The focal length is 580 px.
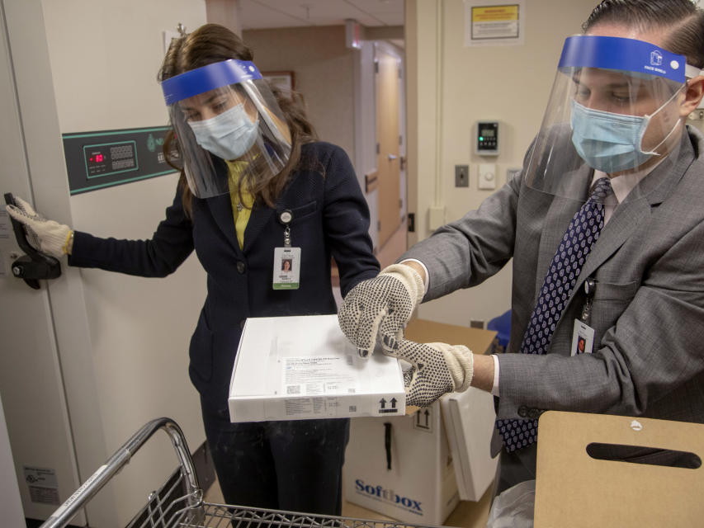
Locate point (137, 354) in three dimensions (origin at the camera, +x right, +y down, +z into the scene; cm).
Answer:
(-75, 31, 204)

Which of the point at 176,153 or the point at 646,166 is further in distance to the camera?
the point at 176,153

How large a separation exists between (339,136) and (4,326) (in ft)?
14.4

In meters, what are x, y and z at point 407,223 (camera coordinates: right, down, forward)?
(0.29, -0.21, 3.01)

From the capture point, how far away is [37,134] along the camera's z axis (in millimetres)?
1644

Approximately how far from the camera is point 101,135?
180 cm

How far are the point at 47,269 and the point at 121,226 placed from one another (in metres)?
0.30

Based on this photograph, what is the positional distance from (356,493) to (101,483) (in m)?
1.57

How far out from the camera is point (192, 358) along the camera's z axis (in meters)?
1.52

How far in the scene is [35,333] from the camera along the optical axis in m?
1.82

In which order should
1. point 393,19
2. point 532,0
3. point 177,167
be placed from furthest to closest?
1. point 393,19
2. point 532,0
3. point 177,167

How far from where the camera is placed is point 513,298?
3.85ft

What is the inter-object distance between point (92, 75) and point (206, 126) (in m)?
0.66

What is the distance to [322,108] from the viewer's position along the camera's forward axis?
19.2 ft

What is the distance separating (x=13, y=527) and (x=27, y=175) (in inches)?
38.0

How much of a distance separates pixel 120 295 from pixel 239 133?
883 mm

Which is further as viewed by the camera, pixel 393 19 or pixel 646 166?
pixel 393 19

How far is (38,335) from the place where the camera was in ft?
5.96

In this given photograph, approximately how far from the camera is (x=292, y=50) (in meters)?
5.84

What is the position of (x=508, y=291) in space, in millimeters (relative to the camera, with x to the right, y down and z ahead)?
(823, 145, 3016)

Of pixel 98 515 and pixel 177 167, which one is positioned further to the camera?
pixel 98 515

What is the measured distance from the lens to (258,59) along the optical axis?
5890 millimetres

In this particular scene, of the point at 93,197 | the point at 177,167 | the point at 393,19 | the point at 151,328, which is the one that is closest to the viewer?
the point at 177,167
